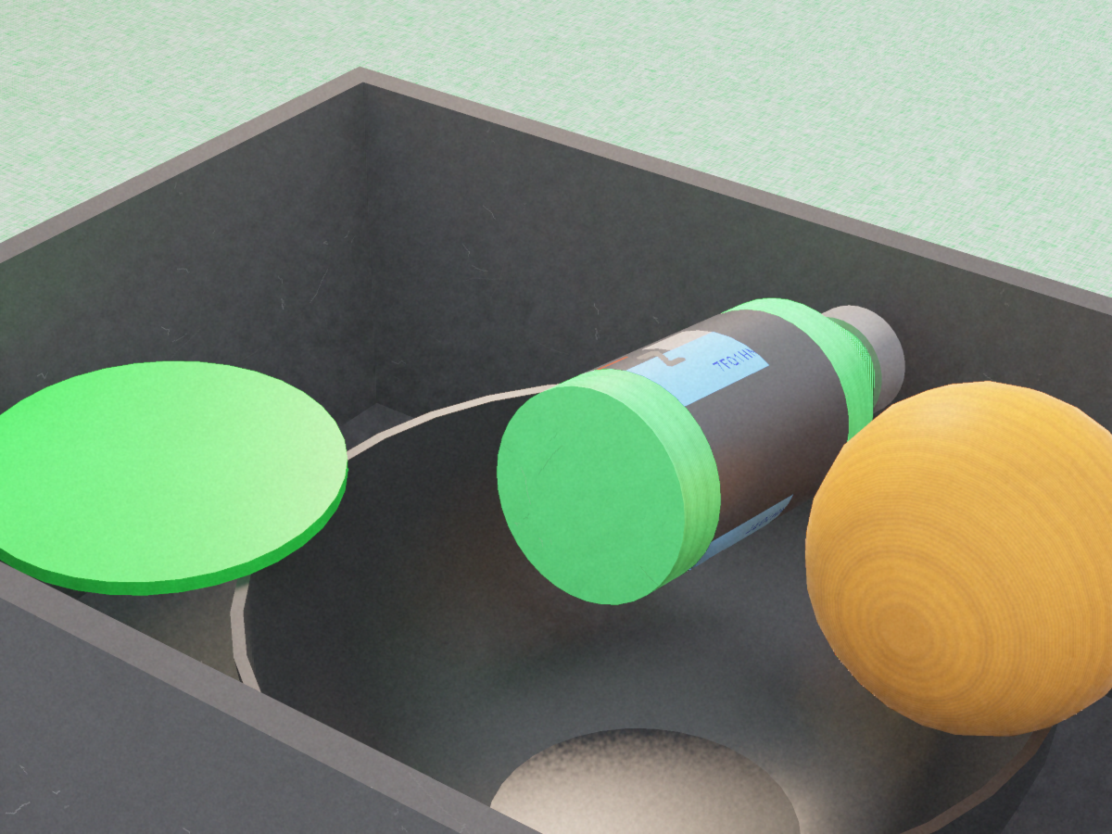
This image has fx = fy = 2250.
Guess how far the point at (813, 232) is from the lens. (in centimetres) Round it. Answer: 62
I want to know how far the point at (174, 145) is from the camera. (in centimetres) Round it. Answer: 272
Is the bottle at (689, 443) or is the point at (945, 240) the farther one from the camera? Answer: point at (945, 240)
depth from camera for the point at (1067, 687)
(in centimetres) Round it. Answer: 47
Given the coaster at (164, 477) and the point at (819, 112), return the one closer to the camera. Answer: coaster at (164, 477)
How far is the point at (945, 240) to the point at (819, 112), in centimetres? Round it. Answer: 36
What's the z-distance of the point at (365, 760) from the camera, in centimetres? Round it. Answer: 43
